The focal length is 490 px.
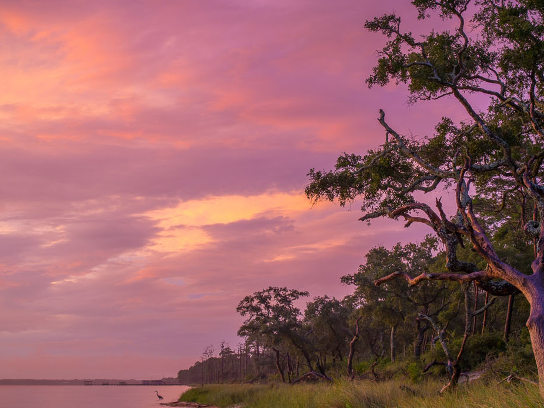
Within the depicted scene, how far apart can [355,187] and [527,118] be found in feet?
20.3

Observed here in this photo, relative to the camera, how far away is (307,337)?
4799 cm

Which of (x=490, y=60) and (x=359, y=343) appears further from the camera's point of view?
(x=359, y=343)

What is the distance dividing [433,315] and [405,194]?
2472 cm

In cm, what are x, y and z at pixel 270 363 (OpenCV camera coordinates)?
(-22, 2418, 7255)

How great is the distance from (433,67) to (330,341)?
126ft

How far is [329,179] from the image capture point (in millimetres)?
16748

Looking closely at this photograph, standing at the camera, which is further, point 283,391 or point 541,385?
point 283,391

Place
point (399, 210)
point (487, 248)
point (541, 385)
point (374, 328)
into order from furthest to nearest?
1. point (374, 328)
2. point (399, 210)
3. point (487, 248)
4. point (541, 385)

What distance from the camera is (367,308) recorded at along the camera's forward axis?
1512 inches

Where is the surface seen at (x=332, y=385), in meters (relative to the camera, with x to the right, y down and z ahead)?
(1.86, 5.62, 14.78)

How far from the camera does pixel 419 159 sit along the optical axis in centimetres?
1568

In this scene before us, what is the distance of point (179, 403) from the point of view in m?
53.3

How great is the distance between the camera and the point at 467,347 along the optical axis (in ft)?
87.0

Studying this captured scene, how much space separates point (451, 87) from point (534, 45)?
2606 millimetres

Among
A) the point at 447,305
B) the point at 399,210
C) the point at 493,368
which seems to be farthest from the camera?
the point at 447,305

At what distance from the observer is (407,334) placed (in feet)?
169

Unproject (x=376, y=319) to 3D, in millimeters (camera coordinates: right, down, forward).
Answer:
(8164, 9161, 38186)

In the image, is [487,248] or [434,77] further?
[434,77]

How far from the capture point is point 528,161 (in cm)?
1428

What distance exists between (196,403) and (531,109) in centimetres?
4444

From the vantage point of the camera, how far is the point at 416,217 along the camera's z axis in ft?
48.8

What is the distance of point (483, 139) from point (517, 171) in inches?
80.8
